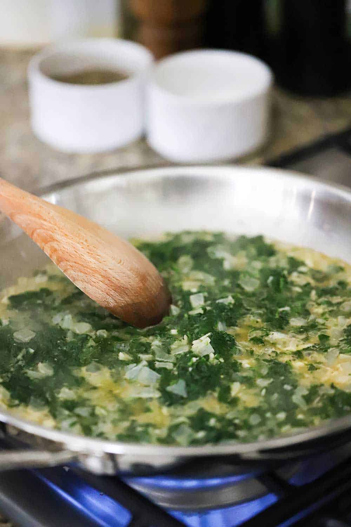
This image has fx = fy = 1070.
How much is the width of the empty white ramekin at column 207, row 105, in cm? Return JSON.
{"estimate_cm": 9.6}
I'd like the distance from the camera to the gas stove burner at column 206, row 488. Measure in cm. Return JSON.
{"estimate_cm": 52.6}
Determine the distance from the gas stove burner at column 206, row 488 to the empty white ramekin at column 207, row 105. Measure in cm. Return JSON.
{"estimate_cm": 32.4}
